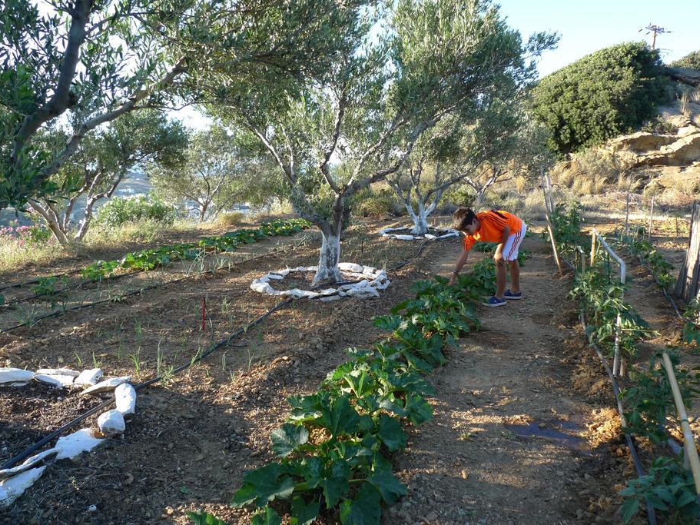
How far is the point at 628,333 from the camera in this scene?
14.1 ft

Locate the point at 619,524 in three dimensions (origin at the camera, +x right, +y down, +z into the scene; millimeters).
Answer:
(1464, 1423, 2581)

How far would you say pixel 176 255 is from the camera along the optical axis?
9.77 meters

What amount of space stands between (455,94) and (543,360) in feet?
16.6

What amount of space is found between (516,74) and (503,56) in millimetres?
1461

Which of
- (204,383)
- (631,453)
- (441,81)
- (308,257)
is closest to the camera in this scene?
(631,453)

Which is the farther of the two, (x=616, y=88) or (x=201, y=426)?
(x=616, y=88)

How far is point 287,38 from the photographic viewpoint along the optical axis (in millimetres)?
5354

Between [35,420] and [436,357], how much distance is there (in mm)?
3344

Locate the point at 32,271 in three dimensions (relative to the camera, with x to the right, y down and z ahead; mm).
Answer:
(-5851, 171, 8865)

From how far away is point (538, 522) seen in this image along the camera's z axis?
2692mm

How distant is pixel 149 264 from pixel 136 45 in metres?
5.16

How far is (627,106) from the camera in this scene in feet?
73.5

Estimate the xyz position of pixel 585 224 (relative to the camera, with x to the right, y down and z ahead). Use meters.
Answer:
(7.31, -1.16, 14.73)

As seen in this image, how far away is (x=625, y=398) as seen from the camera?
3.82m

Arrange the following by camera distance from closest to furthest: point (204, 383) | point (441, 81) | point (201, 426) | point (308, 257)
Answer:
1. point (201, 426)
2. point (204, 383)
3. point (441, 81)
4. point (308, 257)

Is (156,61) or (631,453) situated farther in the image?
(156,61)

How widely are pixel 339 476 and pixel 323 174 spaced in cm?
532

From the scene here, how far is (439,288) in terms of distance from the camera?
635 cm

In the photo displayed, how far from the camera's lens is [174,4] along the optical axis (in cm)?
439

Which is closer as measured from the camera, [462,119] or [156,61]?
[156,61]

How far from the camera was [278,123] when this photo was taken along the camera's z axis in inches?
291

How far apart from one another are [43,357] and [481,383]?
4.36 metres
